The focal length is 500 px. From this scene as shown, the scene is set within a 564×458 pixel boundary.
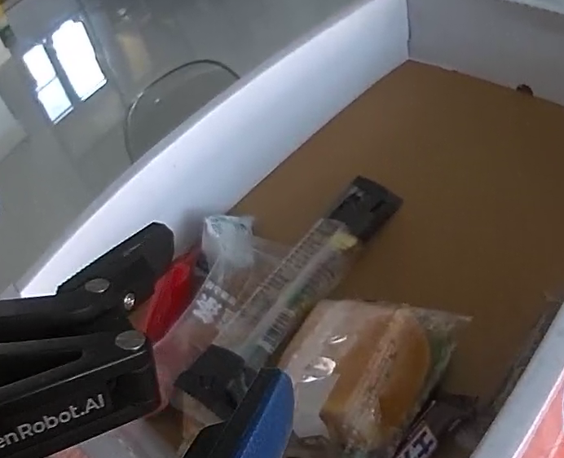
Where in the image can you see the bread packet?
(381, 368)

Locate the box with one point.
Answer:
[519,398]

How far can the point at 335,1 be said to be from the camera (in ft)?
6.584

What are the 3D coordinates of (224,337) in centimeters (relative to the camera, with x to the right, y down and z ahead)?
(-3.8, 6.7, 31.2)

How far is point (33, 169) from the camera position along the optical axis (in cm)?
191.3

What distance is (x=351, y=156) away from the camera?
17.14 inches

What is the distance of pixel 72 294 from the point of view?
0.500 feet

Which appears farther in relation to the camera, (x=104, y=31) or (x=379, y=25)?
(x=104, y=31)

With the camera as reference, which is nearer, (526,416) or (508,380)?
(526,416)

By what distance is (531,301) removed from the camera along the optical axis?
29.8 centimetres

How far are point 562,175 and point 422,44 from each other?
218 millimetres

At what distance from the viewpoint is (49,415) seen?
0.114m

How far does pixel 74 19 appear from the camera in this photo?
9.770 feet

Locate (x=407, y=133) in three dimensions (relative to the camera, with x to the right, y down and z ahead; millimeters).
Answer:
(110, -86, 436)

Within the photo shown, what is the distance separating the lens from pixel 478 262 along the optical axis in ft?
1.083

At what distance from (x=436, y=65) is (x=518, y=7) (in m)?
0.123

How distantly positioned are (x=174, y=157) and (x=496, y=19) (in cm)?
30.9

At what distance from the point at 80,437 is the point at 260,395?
56mm

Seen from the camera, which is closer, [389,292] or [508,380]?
[508,380]
